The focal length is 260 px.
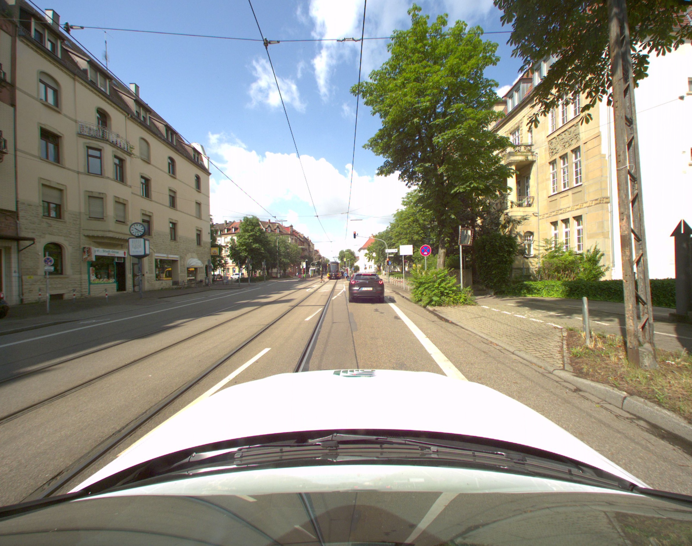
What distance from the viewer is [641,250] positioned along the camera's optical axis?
365 centimetres

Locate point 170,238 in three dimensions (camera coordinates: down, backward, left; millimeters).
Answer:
(-3445, -27499, 19201)

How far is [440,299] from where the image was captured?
11.2 metres

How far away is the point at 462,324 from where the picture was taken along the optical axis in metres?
7.60

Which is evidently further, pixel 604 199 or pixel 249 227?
pixel 249 227

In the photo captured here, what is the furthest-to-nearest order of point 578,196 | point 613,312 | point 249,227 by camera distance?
point 249,227 → point 578,196 → point 613,312

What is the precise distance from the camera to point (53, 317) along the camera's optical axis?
11.0 metres

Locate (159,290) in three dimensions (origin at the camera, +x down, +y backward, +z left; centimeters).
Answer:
(181, -2516, 1861)

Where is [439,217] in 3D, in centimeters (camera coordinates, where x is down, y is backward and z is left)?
(-244, -1196, -407)

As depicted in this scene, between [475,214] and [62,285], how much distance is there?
1043 inches

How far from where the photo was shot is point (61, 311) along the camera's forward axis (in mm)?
12271

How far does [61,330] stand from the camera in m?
8.29

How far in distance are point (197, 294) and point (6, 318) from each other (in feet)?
41.4

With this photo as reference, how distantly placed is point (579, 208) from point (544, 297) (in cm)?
745

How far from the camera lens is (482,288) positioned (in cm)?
1653

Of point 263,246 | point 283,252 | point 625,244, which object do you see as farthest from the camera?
point 283,252

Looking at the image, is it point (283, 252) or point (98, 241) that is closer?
point (98, 241)

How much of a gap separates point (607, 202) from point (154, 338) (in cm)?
2085

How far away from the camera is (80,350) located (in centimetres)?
553

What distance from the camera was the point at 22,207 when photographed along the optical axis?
14.6 m

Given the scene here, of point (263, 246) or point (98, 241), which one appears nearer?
point (98, 241)

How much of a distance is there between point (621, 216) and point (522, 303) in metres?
7.63

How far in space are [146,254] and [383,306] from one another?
16.7 metres
